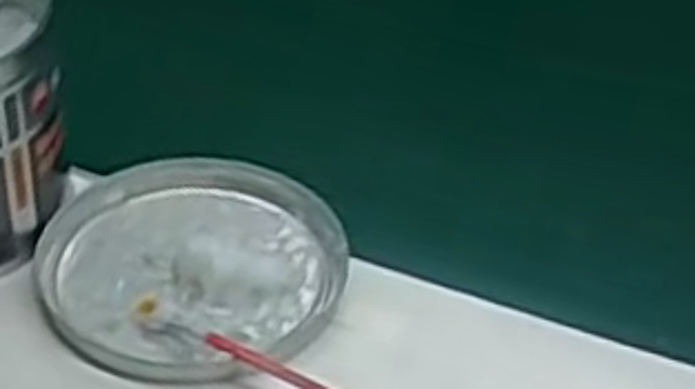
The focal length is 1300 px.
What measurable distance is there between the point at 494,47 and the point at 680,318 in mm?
245

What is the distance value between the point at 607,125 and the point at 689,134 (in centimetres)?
5.7

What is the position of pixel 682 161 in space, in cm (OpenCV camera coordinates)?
(24.2, -2.4, 98.6)

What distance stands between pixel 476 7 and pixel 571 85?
9.0cm

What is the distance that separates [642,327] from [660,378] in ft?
1.672

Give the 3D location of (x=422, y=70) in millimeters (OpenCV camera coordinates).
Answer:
(56, -93, 995)

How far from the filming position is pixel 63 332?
51.7cm

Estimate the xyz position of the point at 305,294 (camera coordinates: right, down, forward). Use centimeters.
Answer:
(-1.8, 4.2, 54.5)

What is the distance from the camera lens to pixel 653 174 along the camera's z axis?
99.2 centimetres

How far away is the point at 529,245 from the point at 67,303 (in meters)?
0.543

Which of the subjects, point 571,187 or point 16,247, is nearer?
point 16,247

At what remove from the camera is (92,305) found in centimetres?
53.1

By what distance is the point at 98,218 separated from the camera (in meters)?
0.569

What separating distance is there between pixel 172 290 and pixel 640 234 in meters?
0.547

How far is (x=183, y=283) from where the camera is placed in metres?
0.541

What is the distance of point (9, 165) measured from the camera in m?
0.520

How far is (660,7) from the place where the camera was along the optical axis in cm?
96.0

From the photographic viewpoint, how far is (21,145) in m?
0.520

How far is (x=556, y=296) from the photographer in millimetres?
1022
